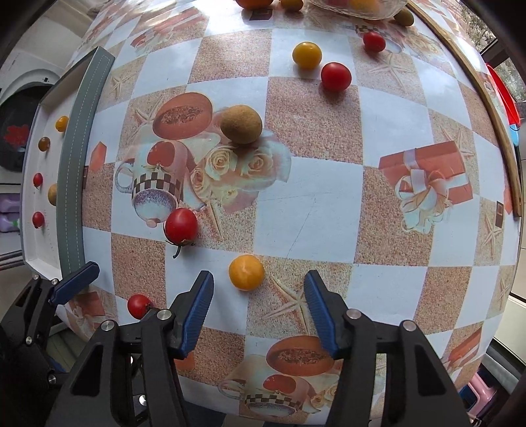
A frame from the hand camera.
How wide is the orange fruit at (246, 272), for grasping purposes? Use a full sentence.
The breadth of the orange fruit at (246, 272) is about 2.1 centimeters.
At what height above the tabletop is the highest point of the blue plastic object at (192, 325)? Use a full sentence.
The top of the blue plastic object at (192, 325) is 6.7 centimeters above the tabletop.
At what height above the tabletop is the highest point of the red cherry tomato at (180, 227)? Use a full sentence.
Measured up from the tabletop, the highest point of the red cherry tomato at (180, 227) is at 1.9 centimeters.
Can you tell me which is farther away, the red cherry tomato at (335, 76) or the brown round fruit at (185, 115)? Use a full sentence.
As for the red cherry tomato at (335, 76) and the brown round fruit at (185, 115), the farther away is the brown round fruit.
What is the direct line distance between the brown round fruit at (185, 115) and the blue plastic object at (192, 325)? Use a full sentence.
A straight line from the brown round fruit at (185, 115) to the blue plastic object at (192, 325) would be 13.9 centimeters long.
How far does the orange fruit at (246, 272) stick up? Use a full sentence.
In this pose, the height of the orange fruit at (246, 272) is 1.7 centimeters.
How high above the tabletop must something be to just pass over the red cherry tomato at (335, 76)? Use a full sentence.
Measured up from the tabletop, the highest point of the red cherry tomato at (335, 76) is at 1.8 centimeters.
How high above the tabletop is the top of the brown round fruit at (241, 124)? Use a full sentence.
Measured up from the tabletop, the highest point of the brown round fruit at (241, 124) is at 2.3 centimeters.
